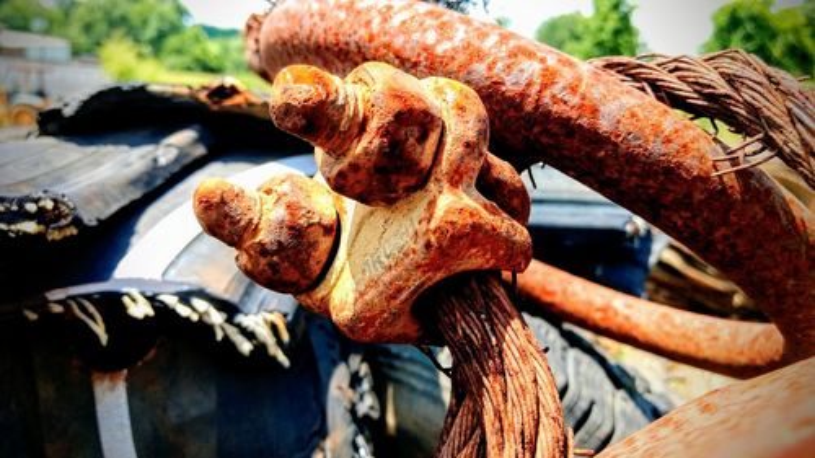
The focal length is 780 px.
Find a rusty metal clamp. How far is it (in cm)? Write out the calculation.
Pixel: (374, 199)
Edges: (207, 232), (514, 170)
Size in pixels = sqrt((514 - 207)**2 + (232 - 170)**2) = 313 px
True size ~ 9.5 cm
Distance = focal length * true size / size in pixels = 780 * 9.5 / 313 = 23.7 cm
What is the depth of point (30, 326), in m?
0.249
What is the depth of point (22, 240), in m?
0.249
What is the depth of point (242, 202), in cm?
23.6
